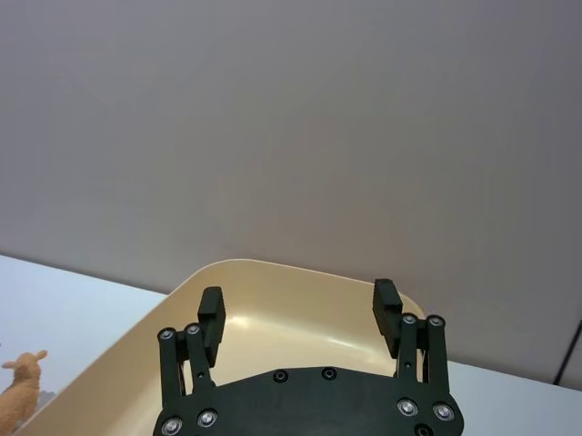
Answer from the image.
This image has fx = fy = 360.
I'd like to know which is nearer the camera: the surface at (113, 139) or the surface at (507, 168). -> The surface at (507, 168) is the nearer one.
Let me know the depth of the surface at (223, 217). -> Around 0.41 m.
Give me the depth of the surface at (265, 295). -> The surface at (265, 295) sits about 0.43 m away.
